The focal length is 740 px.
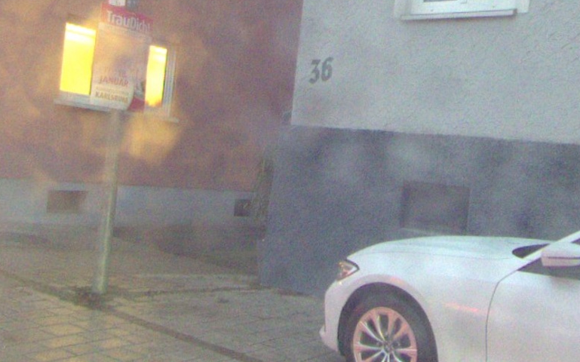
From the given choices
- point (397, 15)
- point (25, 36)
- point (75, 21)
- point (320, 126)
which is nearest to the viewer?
point (397, 15)

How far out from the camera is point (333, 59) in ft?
24.9

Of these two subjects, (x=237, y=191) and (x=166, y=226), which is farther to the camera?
(x=237, y=191)

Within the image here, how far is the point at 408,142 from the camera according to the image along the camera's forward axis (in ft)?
22.6

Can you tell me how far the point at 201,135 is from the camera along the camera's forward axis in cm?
1416

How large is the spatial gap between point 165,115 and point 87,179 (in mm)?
2015

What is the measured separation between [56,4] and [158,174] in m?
3.38

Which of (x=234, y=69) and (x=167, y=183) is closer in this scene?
(x=167, y=183)

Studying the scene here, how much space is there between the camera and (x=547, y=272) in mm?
3742

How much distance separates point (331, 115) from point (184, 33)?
6.70 m

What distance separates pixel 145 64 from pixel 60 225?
5.92m

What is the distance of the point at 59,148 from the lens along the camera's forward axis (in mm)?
11757

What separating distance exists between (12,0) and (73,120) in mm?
1971

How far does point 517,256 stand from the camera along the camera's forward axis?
3.97 m

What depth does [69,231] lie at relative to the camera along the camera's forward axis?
11.9 meters

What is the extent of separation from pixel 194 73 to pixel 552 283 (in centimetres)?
1083

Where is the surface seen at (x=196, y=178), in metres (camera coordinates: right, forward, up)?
(-1.76, 14.21, 0.06)

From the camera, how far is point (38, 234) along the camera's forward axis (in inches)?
449

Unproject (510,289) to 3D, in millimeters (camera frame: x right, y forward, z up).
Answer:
(1162, 3866, -547)

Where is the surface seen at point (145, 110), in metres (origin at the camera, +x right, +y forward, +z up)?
(-1.30, 6.78, 0.61)

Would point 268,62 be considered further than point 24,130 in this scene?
Yes

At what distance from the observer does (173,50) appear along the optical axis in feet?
44.4

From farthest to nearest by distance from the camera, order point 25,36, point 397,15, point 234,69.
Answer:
1. point 234,69
2. point 25,36
3. point 397,15
